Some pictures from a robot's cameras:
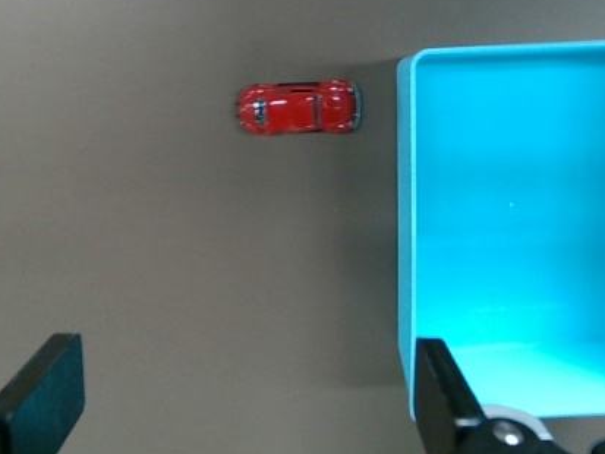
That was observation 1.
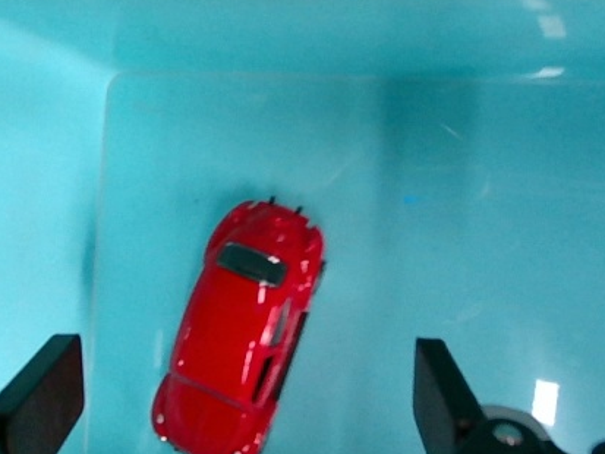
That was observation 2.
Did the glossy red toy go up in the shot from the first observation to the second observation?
no
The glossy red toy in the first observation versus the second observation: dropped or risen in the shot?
risen
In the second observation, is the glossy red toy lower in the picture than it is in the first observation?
yes
